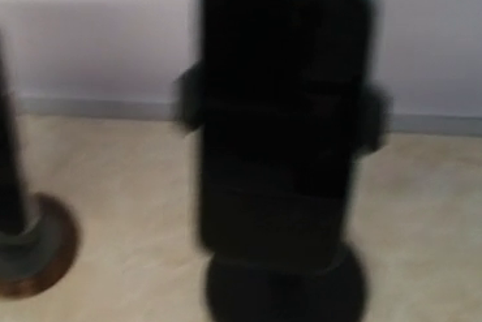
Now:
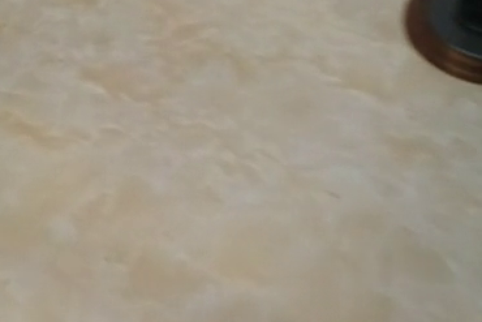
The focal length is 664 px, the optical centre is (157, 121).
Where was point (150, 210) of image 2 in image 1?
out of view
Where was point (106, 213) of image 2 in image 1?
out of view
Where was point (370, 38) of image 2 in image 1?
out of view
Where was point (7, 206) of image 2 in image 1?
out of view
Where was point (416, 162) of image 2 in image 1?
out of view
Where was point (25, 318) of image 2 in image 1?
out of view
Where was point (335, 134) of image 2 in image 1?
out of view
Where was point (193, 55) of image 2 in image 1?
out of view
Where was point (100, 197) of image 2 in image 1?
out of view
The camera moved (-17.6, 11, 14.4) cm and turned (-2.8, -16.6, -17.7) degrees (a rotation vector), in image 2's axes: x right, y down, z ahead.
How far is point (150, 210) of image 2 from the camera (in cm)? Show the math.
Same point in image 1: out of view, so can't triangulate
Depth ≈ 31.5 cm
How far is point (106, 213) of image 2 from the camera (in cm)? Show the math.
Same point in image 1: out of view, so can't triangulate
Depth ≈ 31.7 cm
